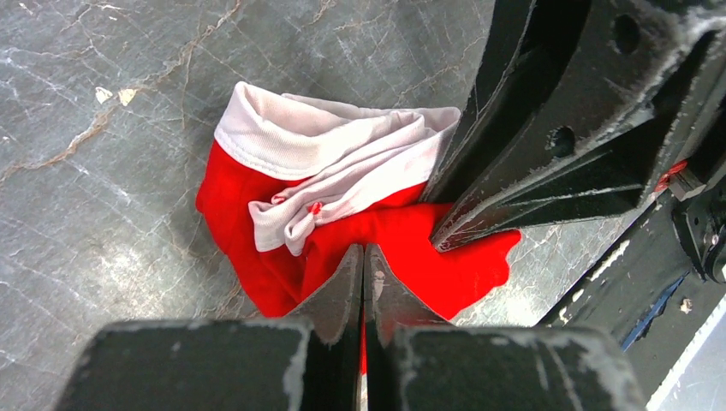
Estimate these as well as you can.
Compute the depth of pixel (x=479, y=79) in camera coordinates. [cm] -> 12.5 centimeters
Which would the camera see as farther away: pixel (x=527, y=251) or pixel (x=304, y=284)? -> pixel (x=527, y=251)
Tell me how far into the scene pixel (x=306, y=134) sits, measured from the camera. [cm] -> 13.6 centimeters
